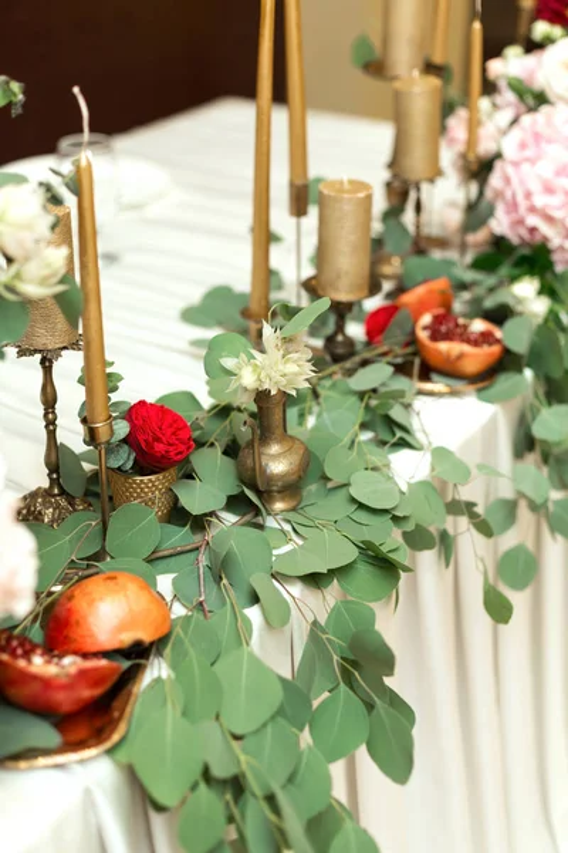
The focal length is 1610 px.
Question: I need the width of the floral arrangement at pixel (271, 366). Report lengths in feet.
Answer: Just about 0.2 feet.

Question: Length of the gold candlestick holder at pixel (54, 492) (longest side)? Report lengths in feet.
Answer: around 0.5 feet

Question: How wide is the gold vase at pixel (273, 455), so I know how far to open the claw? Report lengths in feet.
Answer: Somewhere near 0.2 feet.

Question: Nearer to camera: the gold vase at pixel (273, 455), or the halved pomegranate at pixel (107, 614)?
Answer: Looks like the halved pomegranate.

